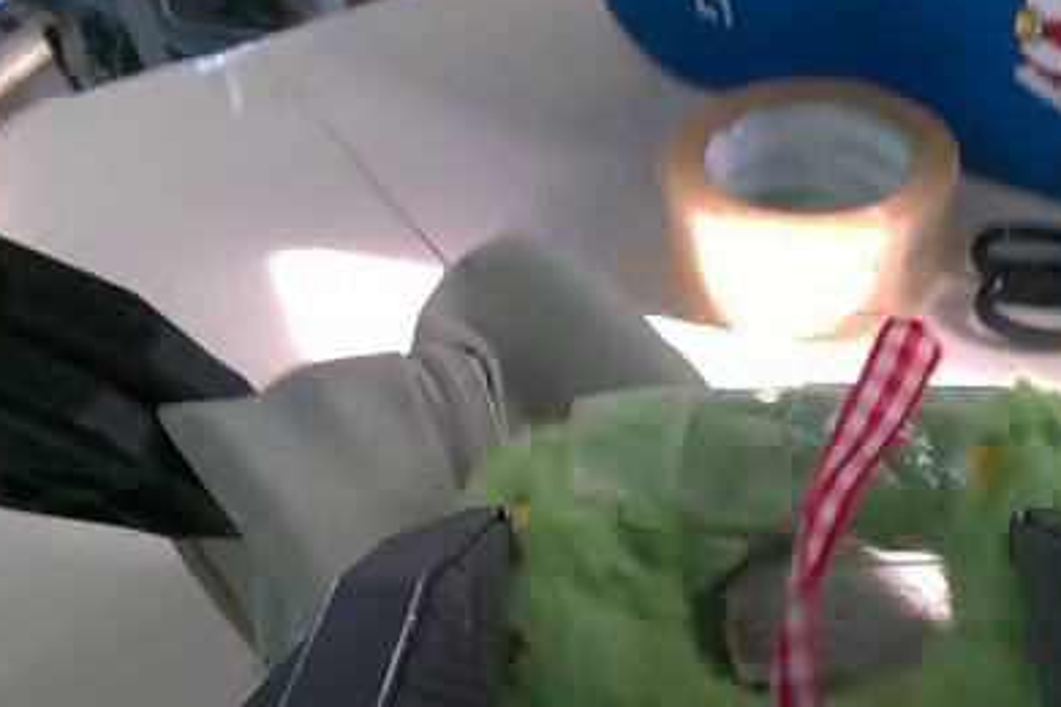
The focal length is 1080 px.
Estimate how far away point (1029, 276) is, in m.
0.383
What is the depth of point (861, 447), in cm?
10.4
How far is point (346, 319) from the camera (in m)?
0.397
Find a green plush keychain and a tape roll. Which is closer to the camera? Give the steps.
Green plush keychain: pixel (754, 572), depth ≈ 10.4 cm
Tape roll: pixel (828, 256), depth ≈ 35.3 cm
Compare the depths: 10.4 < 35.3
Closer to the camera: green plush keychain
